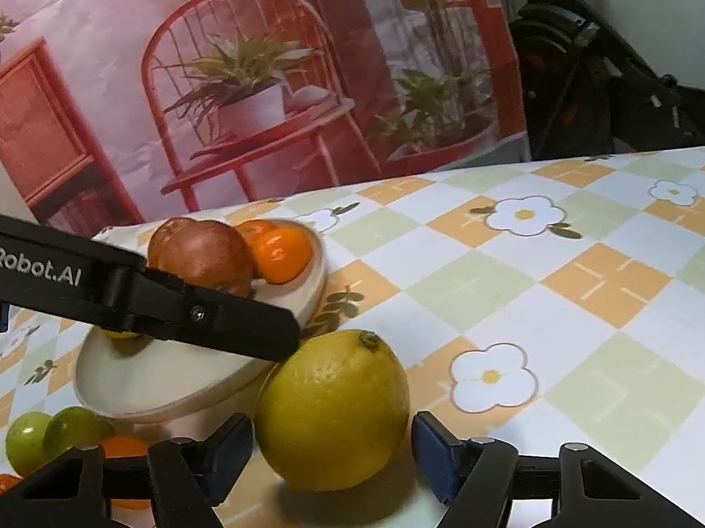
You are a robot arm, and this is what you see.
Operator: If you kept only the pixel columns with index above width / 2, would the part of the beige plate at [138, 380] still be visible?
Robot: no
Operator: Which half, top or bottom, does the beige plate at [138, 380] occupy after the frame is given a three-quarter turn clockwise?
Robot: bottom
